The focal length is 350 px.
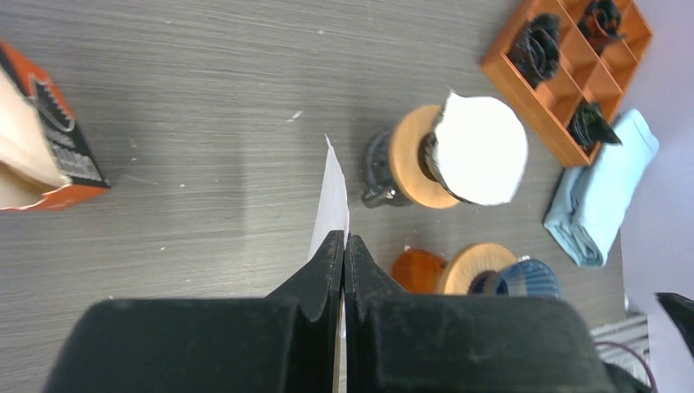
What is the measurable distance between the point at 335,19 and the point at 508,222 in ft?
1.38

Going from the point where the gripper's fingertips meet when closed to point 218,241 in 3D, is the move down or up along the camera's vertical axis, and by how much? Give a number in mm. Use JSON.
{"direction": "down", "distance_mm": 33}

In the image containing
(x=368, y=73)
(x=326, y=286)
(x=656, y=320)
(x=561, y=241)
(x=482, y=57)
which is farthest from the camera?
(x=656, y=320)

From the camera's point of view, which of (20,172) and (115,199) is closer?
(20,172)

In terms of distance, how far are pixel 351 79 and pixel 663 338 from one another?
2.659 ft

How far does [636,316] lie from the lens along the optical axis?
0.72 meters

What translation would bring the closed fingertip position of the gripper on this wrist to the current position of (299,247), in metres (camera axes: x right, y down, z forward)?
(-0.057, 0.044, 0.301)

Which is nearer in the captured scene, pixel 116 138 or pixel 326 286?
pixel 326 286

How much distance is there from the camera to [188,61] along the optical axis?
406 millimetres

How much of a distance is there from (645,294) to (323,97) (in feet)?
2.52

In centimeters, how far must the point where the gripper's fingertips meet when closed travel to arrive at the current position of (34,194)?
24.1

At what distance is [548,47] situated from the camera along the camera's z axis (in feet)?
1.85

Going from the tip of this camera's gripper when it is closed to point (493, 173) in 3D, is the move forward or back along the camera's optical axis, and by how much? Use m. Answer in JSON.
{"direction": "forward", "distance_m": 0.186}

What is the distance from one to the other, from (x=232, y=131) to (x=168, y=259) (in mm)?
163

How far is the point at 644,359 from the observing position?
0.72m

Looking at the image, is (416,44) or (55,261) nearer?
(55,261)

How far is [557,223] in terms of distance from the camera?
0.60 meters

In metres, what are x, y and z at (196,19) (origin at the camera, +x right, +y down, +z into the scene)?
(-0.176, -0.210, 0.411)

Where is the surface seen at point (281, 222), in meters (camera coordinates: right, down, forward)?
(-0.082, 0.029, 0.442)

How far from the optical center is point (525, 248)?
0.60 m

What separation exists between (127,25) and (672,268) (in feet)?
3.25

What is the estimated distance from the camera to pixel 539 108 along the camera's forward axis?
574mm

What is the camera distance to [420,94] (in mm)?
531

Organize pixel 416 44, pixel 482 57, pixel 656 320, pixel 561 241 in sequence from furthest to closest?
pixel 656 320 → pixel 561 241 → pixel 482 57 → pixel 416 44

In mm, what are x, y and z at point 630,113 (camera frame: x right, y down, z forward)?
(513, -154, 632)

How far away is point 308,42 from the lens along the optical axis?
46.5cm

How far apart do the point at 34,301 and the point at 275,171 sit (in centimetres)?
27.4
